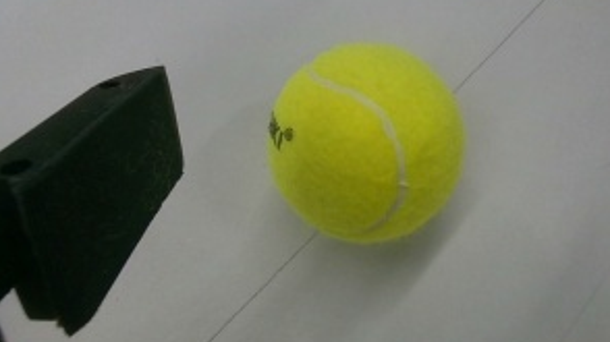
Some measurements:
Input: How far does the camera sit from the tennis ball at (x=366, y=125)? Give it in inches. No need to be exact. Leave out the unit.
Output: 5
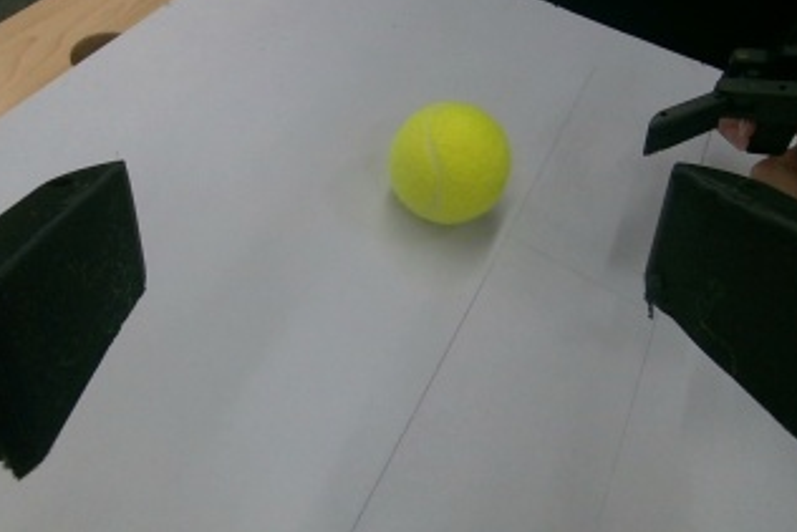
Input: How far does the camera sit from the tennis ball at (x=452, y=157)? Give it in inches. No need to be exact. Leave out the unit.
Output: 11
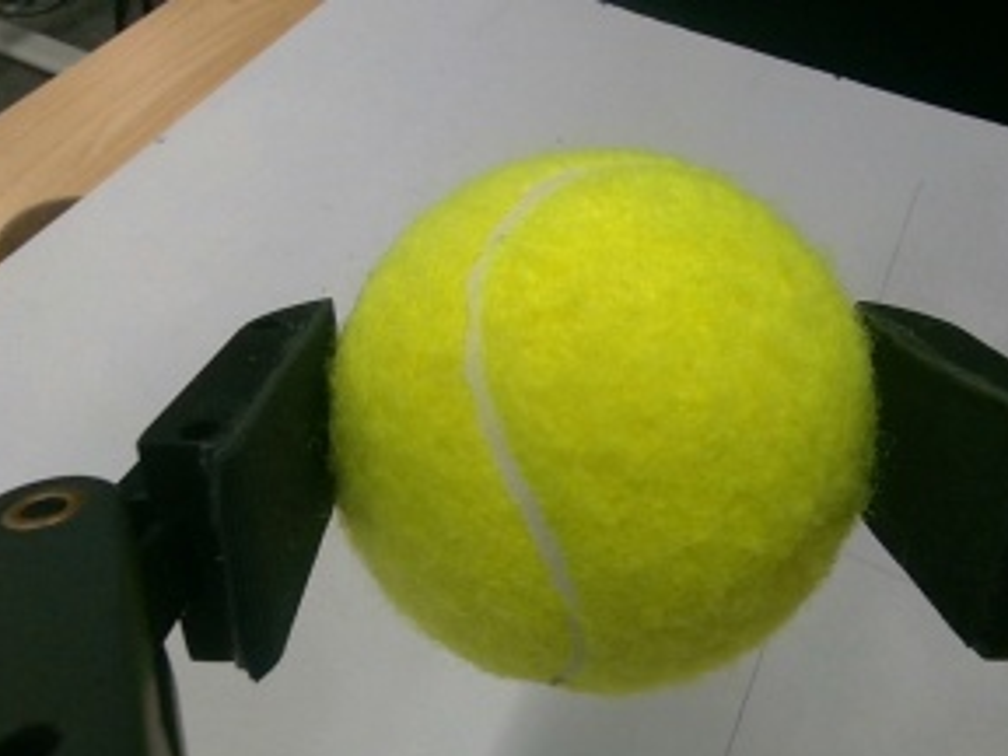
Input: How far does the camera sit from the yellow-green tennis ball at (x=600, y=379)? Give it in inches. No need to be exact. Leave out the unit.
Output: 3
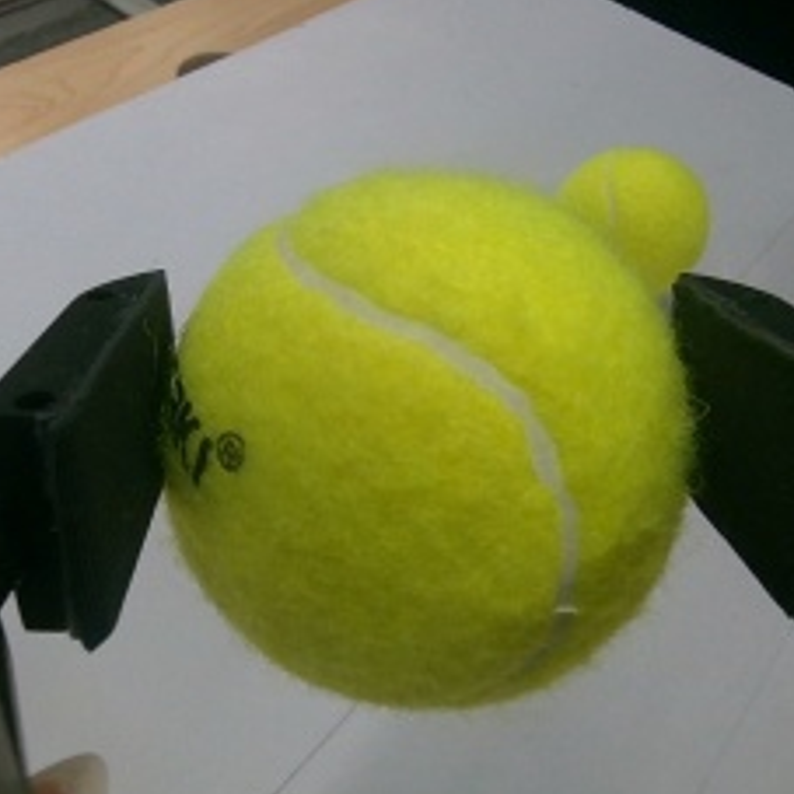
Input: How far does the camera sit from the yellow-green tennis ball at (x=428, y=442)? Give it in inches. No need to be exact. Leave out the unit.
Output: 3
